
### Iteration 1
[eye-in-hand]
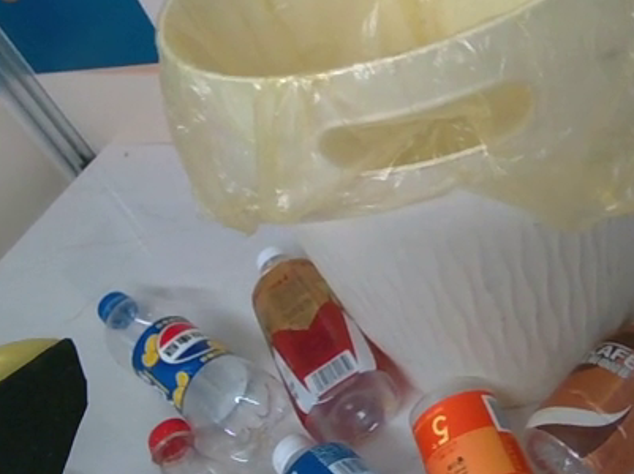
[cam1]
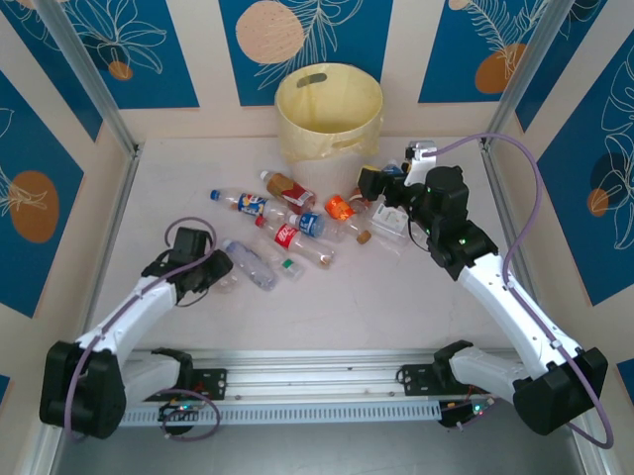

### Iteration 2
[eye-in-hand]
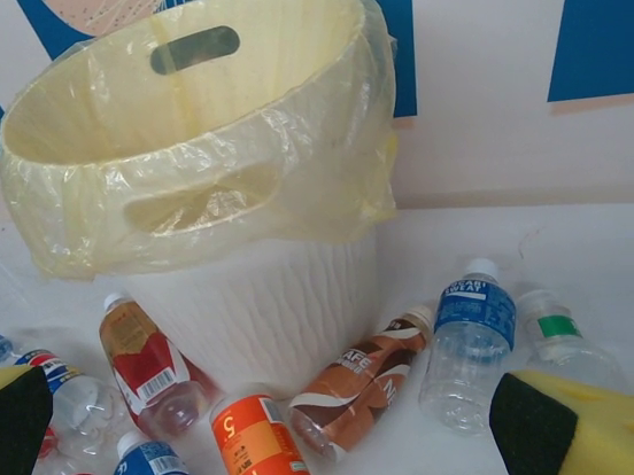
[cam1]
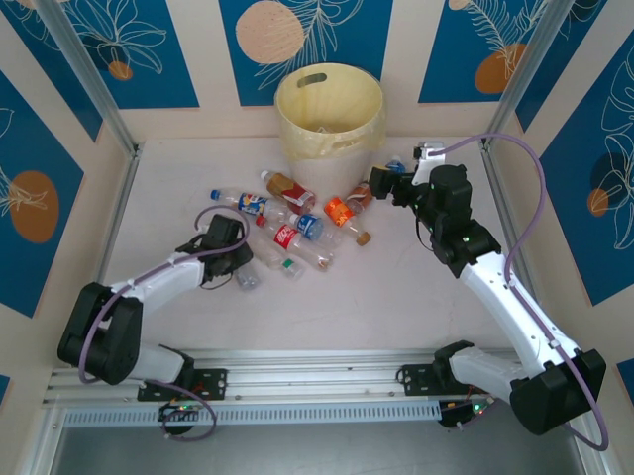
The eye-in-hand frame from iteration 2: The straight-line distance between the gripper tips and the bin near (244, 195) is six inches.

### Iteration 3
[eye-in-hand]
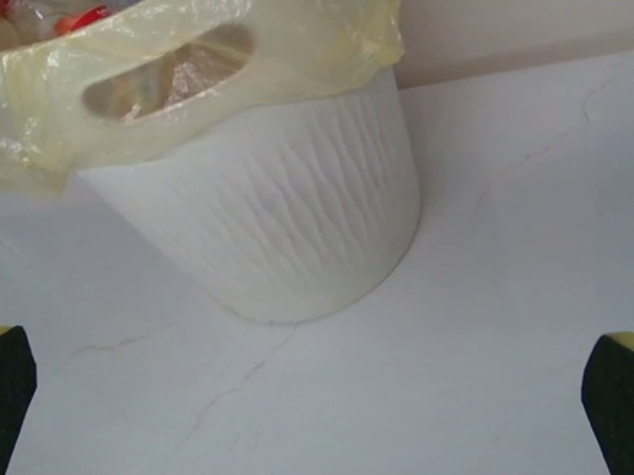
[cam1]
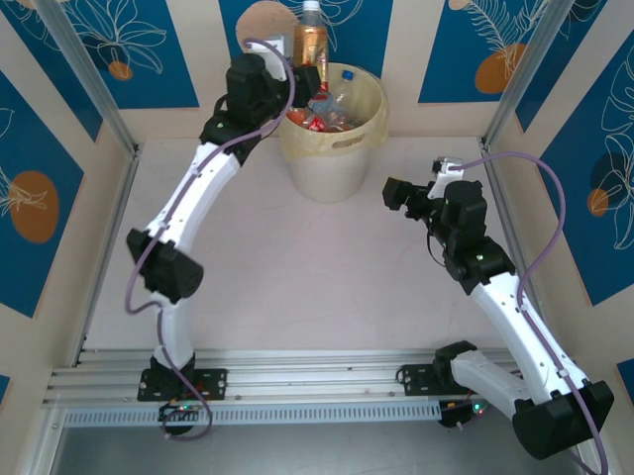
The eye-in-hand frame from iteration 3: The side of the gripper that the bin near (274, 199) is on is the left.
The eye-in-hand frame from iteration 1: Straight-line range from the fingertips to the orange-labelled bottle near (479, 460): eleven inches.
